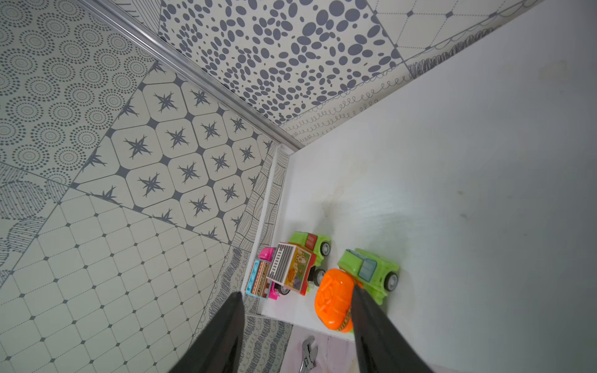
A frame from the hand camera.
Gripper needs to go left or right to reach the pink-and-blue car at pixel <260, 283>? That's left.
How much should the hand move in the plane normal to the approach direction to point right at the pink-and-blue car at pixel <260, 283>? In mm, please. The gripper should go 33 mm left and 71 mm down.
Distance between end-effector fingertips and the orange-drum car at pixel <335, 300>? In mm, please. 36 mm away.
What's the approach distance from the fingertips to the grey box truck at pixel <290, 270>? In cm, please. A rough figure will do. Around 5 cm forward.
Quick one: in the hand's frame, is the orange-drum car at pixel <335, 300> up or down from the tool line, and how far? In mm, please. The up/down offset of the orange-drum car at pixel <335, 300> from the tool axis, in gripper coordinates, is 22 mm down.
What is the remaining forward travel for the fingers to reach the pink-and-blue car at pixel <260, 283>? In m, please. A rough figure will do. Around 0.07 m to go.
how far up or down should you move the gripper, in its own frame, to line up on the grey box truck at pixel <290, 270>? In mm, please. The up/down move of the end effector in its own frame that lines it up with the grey box truck at pixel <290, 270> is 37 mm down.
